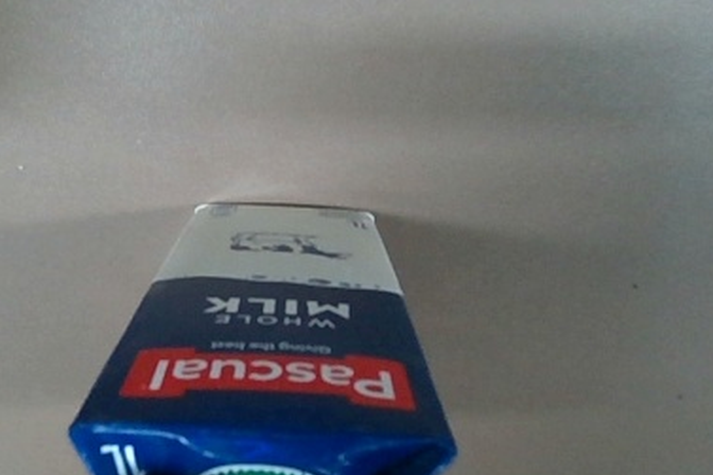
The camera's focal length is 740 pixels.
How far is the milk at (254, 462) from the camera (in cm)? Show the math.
Physical size ≈ 6.7 cm
Edge pixels: (84, 462), (449, 462)
Size in pixels = 449 - 84 = 365 px
Distance from the camera = focal length · physical size / size in pixels = 740 · 6.7 / 365 = 13.6 cm
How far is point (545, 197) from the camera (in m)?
0.303
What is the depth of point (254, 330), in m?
0.174
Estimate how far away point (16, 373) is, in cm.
33.8
